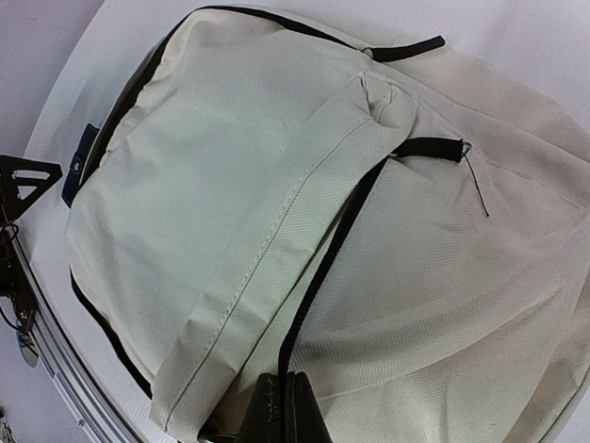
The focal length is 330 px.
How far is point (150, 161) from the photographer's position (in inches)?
7.27

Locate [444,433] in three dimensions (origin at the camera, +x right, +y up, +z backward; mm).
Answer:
(82, -115, -138)

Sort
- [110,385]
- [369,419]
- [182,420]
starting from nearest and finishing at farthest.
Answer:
[182,420] < [369,419] < [110,385]

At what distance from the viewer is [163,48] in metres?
0.223

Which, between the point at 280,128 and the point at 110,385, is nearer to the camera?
the point at 280,128

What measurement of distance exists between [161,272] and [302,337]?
0.315 ft

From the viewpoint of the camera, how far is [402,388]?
0.444 ft

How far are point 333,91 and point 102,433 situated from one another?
18.82 inches

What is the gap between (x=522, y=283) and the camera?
147 mm

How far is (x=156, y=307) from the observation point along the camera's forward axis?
175mm

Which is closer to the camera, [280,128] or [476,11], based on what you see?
[280,128]

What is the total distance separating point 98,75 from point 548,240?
53.4 cm

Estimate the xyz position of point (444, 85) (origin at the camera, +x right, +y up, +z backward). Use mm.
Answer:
(118, 107, -224)

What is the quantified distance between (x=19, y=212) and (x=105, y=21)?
346 millimetres

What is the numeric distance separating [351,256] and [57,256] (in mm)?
439

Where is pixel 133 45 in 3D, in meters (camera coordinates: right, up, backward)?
(-0.214, 0.234, -0.352)

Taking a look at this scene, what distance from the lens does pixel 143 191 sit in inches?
7.26

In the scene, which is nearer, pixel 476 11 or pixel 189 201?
pixel 189 201

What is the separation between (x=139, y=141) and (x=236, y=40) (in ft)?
0.304

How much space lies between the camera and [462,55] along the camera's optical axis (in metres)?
0.219

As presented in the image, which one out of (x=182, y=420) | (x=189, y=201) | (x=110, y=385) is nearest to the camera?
(x=182, y=420)

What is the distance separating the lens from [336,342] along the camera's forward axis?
0.129 m

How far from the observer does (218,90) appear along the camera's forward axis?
0.571ft
